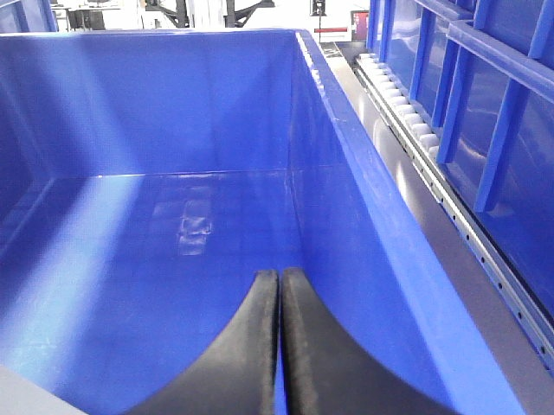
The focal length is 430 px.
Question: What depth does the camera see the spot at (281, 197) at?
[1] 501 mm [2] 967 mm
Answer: 1

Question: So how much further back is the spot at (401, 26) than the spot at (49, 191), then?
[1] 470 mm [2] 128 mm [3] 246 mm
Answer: 3

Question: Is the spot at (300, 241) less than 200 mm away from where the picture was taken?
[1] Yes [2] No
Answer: 2

